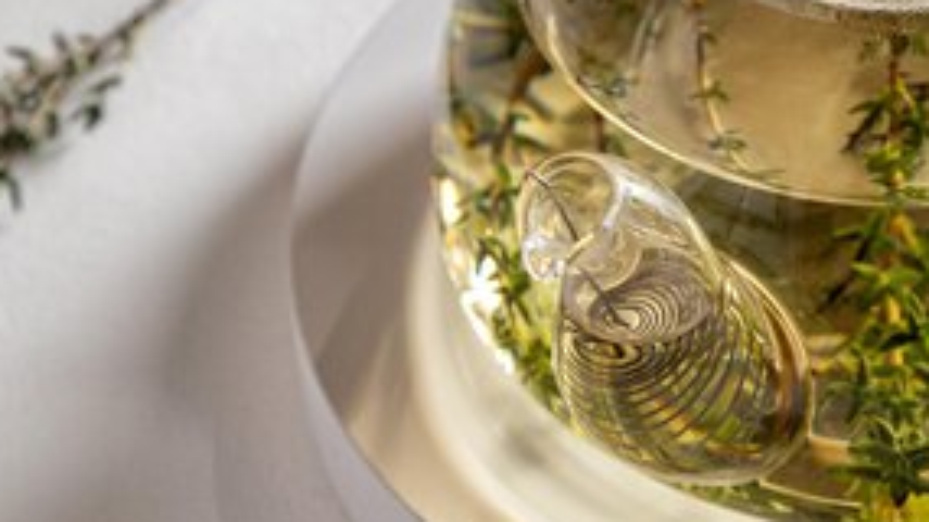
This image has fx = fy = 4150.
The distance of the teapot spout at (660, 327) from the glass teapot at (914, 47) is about fifty-three millimetres.
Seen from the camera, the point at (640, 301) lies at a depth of five hundred thirty-eight millimetres.
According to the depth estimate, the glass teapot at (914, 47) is five hundred fifty-nine millimetres from the camera.
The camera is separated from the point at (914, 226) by five hundred sixty-seven millimetres.
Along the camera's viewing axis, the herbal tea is five hundred sixty-eight millimetres out.
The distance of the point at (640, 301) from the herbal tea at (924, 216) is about forty-eight millimetres.
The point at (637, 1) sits five hundred seventy-five millimetres from the camera.
